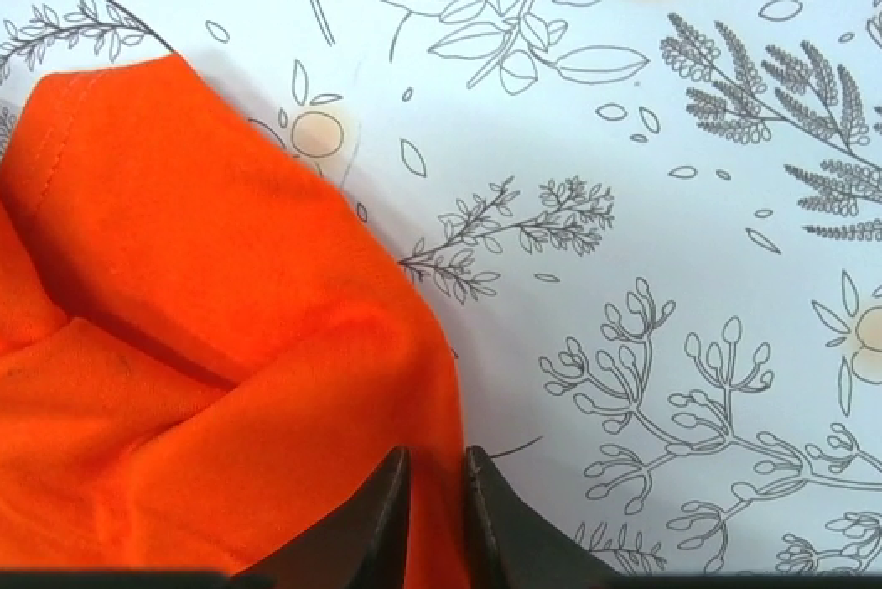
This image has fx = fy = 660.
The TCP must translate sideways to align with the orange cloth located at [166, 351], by 6.7 centimetres left.
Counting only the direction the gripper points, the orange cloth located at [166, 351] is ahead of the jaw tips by 2.7 centimetres.
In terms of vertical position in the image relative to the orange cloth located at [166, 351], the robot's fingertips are further down.
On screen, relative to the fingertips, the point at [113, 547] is lower.
